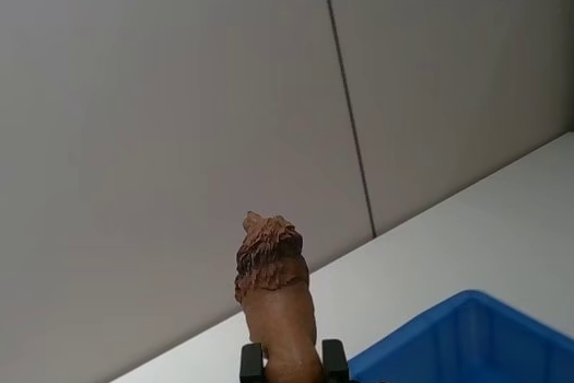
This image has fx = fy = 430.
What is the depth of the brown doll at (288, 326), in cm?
16.7
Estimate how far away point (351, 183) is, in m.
0.554
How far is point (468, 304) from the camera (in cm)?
33.2
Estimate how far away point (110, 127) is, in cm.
40.5
